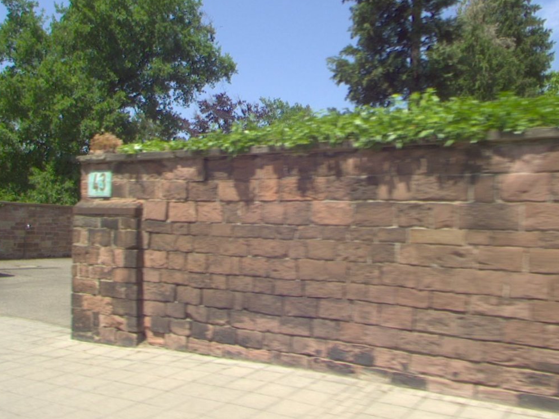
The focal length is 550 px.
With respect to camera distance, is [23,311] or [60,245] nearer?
[23,311]

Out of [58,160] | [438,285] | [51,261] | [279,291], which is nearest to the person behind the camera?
[438,285]

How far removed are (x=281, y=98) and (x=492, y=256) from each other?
204ft

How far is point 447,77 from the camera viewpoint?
10.2 meters

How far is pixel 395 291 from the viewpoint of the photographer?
4.60 m

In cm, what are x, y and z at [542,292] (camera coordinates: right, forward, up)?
(191, 405, -58)

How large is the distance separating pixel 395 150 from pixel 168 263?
268 centimetres

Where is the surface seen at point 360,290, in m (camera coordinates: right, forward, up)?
(0.70, 4.78, -0.67)

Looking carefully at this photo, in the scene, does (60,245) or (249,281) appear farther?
(60,245)

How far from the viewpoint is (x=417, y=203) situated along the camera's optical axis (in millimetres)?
4579

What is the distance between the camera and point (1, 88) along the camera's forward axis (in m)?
30.1

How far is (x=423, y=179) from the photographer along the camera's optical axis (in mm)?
4529

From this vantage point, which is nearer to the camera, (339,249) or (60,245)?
(339,249)

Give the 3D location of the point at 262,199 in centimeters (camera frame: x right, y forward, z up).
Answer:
(-16, 532, 9)

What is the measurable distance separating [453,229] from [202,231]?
2.50 meters

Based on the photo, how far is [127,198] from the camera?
620 cm

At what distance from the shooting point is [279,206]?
5214 mm

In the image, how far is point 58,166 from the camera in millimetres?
29605

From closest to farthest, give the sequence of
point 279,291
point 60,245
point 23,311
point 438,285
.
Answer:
1. point 438,285
2. point 279,291
3. point 23,311
4. point 60,245

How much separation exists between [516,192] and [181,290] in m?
3.37

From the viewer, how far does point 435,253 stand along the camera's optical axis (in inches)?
176

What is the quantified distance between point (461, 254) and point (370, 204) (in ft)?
2.77

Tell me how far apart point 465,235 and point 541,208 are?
1.91 ft
